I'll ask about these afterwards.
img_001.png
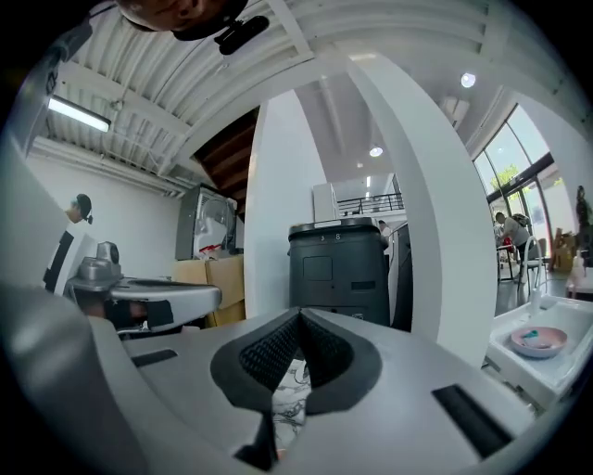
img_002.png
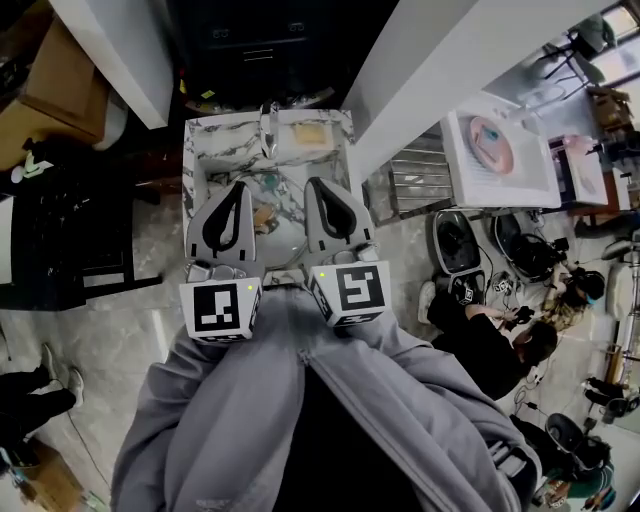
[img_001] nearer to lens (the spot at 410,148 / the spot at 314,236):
spot at 410,148
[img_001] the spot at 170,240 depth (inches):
98.7
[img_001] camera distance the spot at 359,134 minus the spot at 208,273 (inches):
91.6
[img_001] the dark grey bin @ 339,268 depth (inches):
27.1
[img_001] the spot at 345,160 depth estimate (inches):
150.9
